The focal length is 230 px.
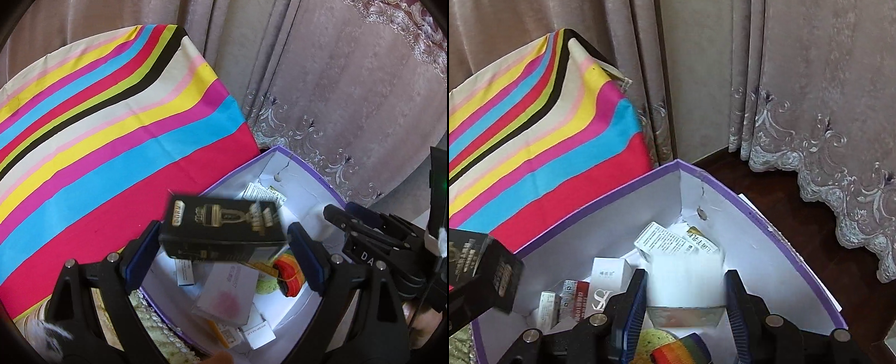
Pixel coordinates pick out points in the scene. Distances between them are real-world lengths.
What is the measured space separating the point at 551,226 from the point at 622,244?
10.0 cm

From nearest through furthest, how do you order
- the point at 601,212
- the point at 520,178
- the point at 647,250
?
the point at 601,212, the point at 647,250, the point at 520,178

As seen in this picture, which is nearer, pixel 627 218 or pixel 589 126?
pixel 627 218

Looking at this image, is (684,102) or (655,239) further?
(684,102)

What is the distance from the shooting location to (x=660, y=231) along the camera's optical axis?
0.929 ft

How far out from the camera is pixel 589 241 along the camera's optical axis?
0.253m

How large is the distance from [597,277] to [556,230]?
8.0 cm

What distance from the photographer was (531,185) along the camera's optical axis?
0.912ft

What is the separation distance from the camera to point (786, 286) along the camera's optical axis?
0.618 ft

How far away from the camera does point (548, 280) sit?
24.3cm

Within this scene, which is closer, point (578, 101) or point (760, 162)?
point (578, 101)

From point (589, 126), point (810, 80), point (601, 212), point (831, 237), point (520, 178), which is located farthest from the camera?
point (831, 237)

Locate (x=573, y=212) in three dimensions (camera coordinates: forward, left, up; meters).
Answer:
(0.221, 0.101, -0.029)

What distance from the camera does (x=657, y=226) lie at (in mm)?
288

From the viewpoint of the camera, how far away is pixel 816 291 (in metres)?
0.150

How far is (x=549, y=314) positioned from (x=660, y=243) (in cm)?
16.8

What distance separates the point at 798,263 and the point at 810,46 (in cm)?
70.5

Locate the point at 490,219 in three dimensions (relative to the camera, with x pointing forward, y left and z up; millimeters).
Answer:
(246, 249, -40)

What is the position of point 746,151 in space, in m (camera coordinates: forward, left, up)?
(1.009, -0.328, 0.141)

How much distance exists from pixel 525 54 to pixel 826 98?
914 millimetres

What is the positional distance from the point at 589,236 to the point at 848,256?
940mm

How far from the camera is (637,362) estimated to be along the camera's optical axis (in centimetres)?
17.3

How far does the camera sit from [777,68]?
0.670 metres
